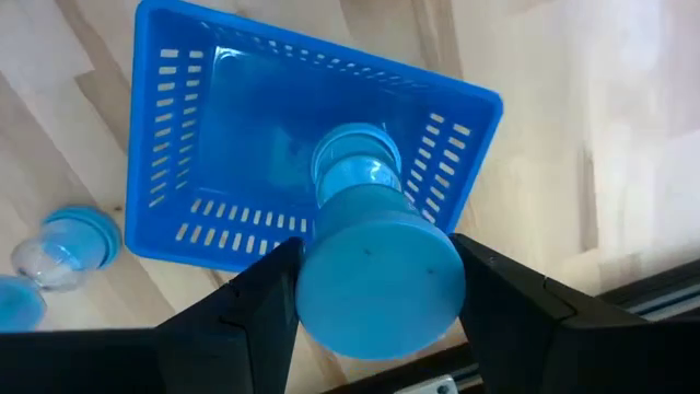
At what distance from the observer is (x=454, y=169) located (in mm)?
195

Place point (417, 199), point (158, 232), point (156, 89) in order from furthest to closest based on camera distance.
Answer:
1. point (417, 199)
2. point (158, 232)
3. point (156, 89)

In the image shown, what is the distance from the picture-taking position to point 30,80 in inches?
7.34

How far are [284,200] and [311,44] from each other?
10.9cm

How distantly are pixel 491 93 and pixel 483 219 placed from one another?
4.70 inches

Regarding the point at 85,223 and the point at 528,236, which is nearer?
the point at 85,223

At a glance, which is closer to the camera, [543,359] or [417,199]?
[543,359]

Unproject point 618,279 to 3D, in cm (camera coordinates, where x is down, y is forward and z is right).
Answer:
(7.6, 30.7, 23.7)

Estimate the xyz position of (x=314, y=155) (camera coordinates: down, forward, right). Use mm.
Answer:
(-18, 173, -16)

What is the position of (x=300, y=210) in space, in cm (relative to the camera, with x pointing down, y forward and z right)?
(1.1, 23.0, -3.1)

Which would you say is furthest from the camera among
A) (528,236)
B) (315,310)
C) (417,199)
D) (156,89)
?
(528,236)

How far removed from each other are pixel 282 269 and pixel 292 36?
10.3 centimetres

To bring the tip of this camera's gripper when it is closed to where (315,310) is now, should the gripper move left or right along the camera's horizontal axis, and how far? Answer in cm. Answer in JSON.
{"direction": "left", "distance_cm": 1.9}

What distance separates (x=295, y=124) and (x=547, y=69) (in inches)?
6.35

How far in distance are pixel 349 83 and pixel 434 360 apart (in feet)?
0.797

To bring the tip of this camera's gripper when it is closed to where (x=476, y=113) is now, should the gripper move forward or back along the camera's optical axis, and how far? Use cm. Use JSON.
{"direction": "forward", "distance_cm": 7.0}

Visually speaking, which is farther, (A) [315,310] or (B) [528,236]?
(B) [528,236]

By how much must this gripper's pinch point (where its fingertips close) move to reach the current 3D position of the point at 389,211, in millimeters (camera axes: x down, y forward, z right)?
(-14, -22, 0)

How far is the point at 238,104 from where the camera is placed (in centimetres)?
20.2

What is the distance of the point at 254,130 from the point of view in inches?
8.21

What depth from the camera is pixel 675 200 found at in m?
0.283

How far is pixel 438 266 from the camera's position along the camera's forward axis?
0.280 feet

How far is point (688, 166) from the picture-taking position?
0.891 feet

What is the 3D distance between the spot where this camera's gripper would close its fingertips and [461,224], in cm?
16.6

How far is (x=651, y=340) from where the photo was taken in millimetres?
43

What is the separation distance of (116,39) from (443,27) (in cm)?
17.9

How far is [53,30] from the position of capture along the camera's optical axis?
7.07 inches
